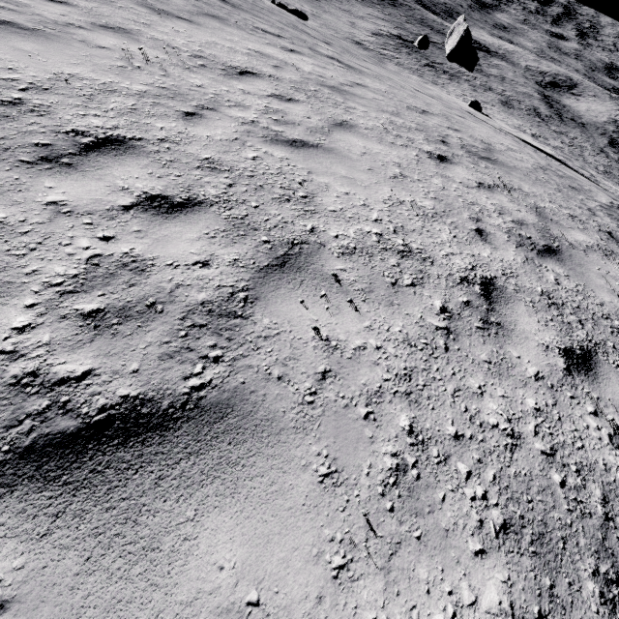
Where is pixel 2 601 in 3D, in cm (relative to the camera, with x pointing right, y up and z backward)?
(-106, -101, -107)

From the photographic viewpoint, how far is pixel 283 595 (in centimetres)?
127

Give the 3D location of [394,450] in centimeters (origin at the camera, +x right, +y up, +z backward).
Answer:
(50, -83, -182)

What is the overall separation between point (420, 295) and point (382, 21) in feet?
217

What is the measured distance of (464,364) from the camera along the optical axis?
2471 millimetres

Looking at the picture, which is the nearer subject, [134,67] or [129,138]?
[129,138]

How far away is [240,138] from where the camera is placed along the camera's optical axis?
3.87m

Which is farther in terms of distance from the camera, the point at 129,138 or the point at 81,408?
the point at 129,138

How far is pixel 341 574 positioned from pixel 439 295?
2.34 meters

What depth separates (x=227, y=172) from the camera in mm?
3250

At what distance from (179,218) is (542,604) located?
3355 mm

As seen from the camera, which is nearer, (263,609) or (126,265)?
(263,609)

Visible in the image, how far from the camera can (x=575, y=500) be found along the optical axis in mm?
1993

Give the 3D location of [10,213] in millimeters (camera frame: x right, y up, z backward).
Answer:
(-2084, 670, -2154)

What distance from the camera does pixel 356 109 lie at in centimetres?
649

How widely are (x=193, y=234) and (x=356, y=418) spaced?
189 centimetres

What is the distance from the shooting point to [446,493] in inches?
68.9

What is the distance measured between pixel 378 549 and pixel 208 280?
189 centimetres

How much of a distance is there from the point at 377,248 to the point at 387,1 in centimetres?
8133

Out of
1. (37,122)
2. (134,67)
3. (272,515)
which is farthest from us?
(134,67)

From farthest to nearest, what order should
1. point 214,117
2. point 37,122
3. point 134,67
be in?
point 134,67, point 214,117, point 37,122

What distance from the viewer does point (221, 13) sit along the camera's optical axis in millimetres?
8516

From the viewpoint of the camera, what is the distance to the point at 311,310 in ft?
7.63
